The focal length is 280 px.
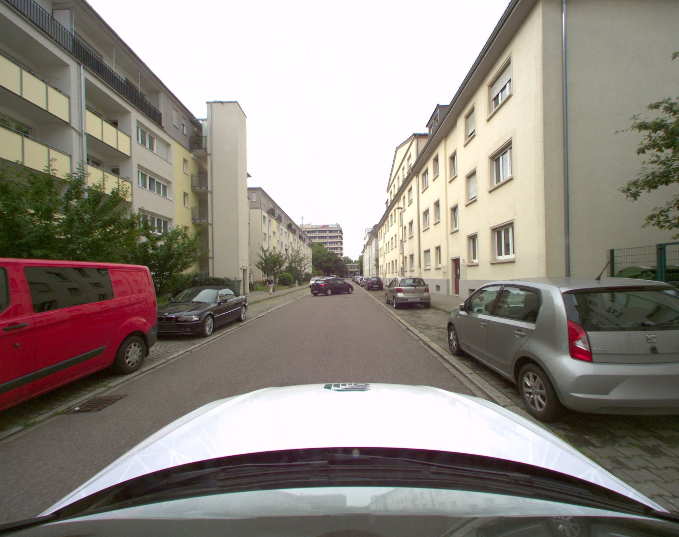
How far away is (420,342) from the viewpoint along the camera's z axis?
6513 millimetres

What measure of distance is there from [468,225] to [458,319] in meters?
10.8

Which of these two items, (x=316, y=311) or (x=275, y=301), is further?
(x=275, y=301)

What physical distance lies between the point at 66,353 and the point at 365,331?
5.96m

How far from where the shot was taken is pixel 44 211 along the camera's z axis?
8739 mm

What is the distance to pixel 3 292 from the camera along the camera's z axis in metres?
3.05

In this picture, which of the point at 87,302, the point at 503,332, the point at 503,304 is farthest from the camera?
the point at 87,302

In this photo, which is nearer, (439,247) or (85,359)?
(85,359)

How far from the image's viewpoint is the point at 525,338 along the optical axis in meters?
3.02

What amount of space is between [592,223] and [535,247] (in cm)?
169

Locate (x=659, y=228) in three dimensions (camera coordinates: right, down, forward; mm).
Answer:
(8176, -995, 7093)

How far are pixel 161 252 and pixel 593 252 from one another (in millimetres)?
18074

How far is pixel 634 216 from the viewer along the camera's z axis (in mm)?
8748

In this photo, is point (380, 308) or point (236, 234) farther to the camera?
point (236, 234)

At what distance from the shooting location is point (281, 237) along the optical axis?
56772mm

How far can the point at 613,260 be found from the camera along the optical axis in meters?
8.51

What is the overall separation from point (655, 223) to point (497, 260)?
4925mm

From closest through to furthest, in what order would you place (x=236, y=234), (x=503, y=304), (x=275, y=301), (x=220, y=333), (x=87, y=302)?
(x=503, y=304)
(x=87, y=302)
(x=220, y=333)
(x=275, y=301)
(x=236, y=234)

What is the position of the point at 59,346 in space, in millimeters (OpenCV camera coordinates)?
(-3634, 1006, 3659)

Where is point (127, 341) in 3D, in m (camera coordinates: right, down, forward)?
(-3.75, 1.27, 4.98)

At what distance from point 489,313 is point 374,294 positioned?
1902 centimetres

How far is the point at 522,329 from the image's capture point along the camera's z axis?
10.2ft

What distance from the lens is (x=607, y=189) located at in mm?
8791
